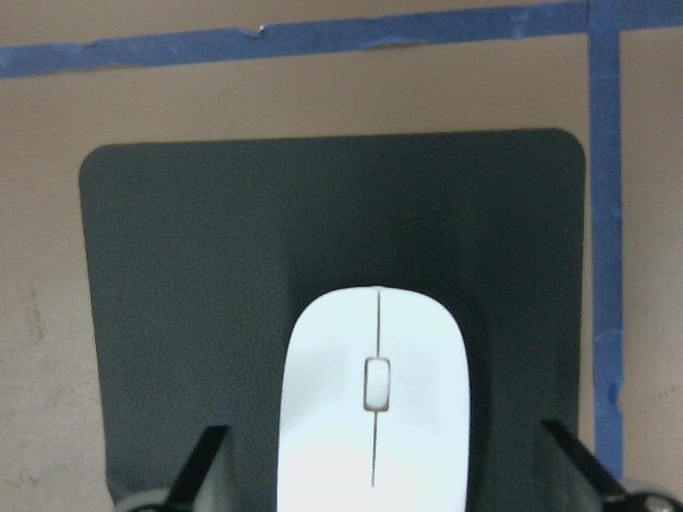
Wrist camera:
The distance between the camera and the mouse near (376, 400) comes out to 5.8in.
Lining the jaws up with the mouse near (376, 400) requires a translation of 0.1in to the left and 0.6in up.
